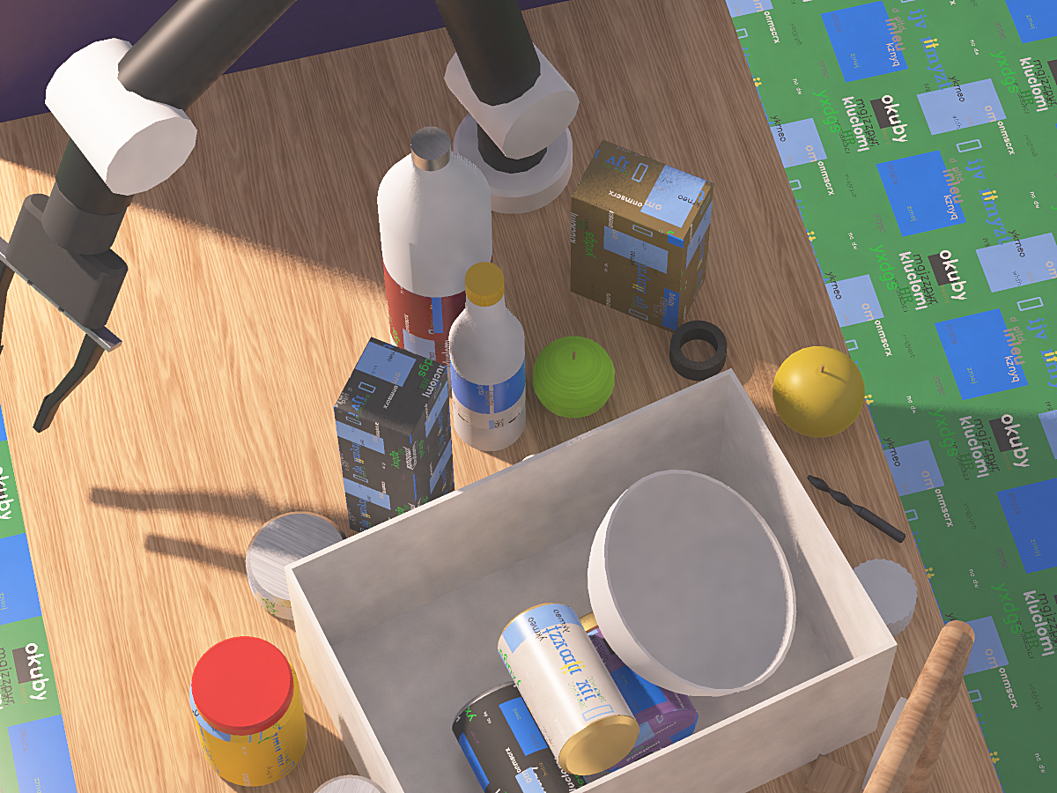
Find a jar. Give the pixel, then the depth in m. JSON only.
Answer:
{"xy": [248, 711], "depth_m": 2.280}

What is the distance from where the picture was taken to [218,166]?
2647 mm

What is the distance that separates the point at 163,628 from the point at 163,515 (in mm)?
102

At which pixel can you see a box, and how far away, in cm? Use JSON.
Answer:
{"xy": [639, 236], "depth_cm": 245.4}

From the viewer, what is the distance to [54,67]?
261.9cm

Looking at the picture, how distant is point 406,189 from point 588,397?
27.0 cm

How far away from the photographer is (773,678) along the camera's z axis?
2.413m

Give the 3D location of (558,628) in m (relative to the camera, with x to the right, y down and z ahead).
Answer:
(0.022, 0.175, 2.287)

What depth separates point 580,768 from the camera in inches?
89.02

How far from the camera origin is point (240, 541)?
8.125 ft

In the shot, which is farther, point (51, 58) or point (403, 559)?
point (51, 58)

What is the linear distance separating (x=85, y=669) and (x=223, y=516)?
17.0 cm

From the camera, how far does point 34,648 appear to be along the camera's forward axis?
3353 mm

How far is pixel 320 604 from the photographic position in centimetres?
235.4

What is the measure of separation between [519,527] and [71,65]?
51.1 centimetres

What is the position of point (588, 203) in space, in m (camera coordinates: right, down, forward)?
(0.049, -0.156, 2.447)

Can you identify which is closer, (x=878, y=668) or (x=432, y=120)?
(x=878, y=668)

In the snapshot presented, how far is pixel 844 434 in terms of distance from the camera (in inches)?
99.17

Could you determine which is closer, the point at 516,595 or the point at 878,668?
the point at 878,668
